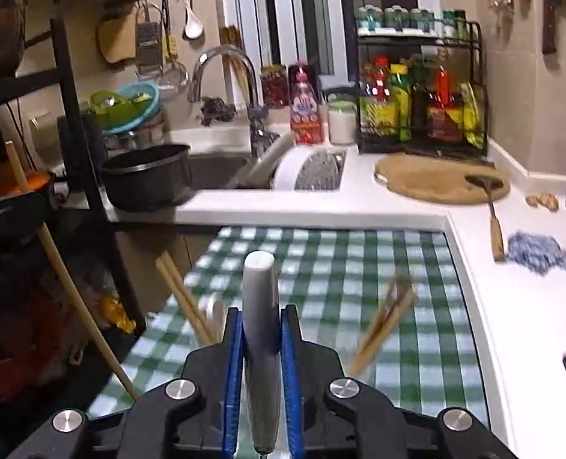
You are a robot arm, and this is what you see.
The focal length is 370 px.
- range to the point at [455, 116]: 0.97 meters
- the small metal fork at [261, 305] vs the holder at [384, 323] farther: the holder
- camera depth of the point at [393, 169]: 0.89 meters
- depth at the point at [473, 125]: 0.96 meters
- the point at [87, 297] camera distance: 0.93 meters
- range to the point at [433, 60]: 0.99 meters
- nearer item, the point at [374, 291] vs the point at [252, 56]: the point at [374, 291]
